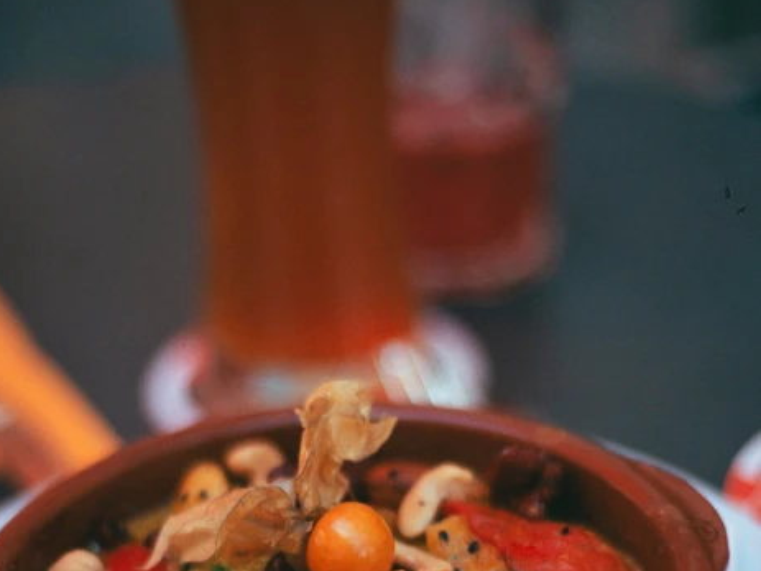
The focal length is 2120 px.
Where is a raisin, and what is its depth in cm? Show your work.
Pixel: (526, 481)
Endpoints: (495, 459), (556, 501)
Apparent span = √((556 - 495)² + (501 - 459)²) = 74 px
Real span ≈ 1.7 cm
Distance = focal length × real span / apparent span = 2120 × 1.7 / 74 = 48.7 cm
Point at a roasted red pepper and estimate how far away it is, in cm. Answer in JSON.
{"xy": [551, 552], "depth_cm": 47.0}
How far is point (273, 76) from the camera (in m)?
0.626
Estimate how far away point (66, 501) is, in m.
0.494
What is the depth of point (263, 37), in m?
0.618
